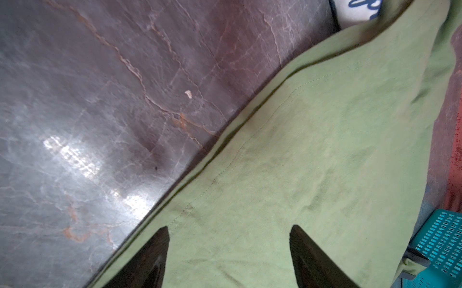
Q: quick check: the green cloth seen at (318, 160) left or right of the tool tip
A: Right.
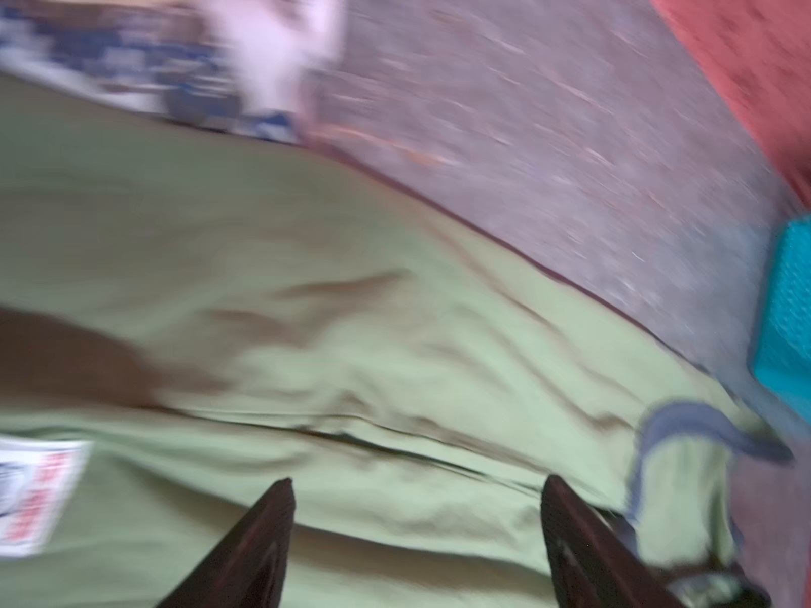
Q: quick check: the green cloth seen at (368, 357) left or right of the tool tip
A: Left.
